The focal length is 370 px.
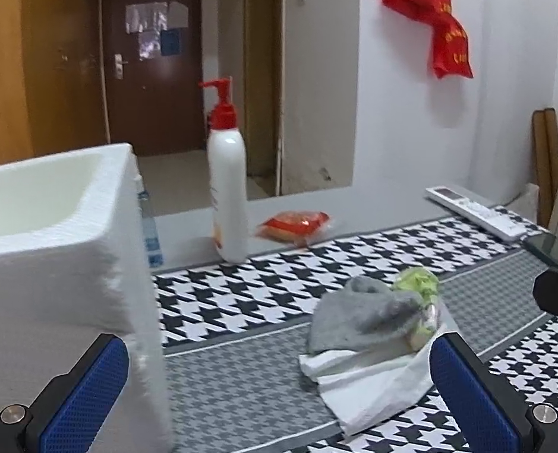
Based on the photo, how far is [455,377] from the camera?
0.288 ft

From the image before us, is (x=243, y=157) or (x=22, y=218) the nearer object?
(x=22, y=218)

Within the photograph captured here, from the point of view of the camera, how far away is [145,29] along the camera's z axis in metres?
3.081

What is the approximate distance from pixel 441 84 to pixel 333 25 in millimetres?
554

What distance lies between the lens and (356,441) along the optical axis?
204mm

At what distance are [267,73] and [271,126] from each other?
41.8 centimetres

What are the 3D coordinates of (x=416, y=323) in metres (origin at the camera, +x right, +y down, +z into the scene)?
(0.105, 0.074, 0.260)

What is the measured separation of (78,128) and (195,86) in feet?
5.891

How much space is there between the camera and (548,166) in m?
1.863

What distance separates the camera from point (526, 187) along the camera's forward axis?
73.13 inches

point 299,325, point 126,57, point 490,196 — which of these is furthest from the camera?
point 126,57

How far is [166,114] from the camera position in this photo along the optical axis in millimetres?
3525

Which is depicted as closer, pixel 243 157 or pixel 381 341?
pixel 381 341

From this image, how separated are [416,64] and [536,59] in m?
1.038

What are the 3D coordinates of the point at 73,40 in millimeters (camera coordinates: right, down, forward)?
(-1269, -1152, 1789)

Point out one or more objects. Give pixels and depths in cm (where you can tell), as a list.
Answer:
- green packet (421, 291)
- white foam box (2, 285): 11.3 cm
- grey sock (359, 312): 29.4 cm

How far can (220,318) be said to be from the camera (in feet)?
1.052

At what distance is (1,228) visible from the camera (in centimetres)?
23.7
